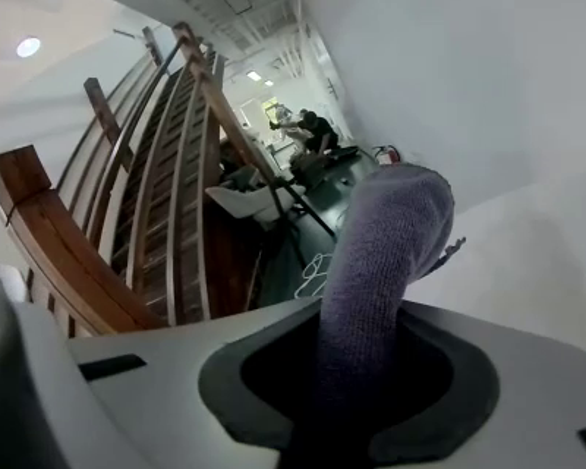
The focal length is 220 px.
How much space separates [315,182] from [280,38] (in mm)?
2879

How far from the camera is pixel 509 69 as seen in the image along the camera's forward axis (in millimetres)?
238

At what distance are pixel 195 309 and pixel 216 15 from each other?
322.0 centimetres

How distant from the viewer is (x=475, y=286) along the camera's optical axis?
0.140 metres

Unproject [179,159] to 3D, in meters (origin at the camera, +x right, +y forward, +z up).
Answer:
(-0.737, 1.346, 0.444)

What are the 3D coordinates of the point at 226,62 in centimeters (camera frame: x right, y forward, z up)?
(-144.8, 349.8, 312.6)

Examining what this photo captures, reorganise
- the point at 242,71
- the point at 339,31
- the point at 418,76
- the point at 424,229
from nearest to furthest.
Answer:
the point at 424,229 → the point at 418,76 → the point at 339,31 → the point at 242,71

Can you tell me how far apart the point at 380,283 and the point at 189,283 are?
4.560 feet

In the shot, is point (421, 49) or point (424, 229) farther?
point (421, 49)

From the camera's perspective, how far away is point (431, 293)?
0.163 meters

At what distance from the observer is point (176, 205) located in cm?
118.9

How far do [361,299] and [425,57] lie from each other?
2.812 feet

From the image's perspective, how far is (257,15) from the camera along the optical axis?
2.258m

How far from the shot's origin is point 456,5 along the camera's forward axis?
25.1 centimetres

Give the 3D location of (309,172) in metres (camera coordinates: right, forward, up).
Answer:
(0.196, 2.753, 0.785)

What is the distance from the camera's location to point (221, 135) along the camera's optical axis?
2.401m

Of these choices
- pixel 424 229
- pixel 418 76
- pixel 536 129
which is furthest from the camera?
pixel 418 76

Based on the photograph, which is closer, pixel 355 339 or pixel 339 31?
pixel 355 339

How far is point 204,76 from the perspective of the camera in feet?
6.552

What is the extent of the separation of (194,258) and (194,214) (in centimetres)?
32.6

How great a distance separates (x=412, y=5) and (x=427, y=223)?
808 millimetres

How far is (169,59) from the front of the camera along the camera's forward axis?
1.453 meters
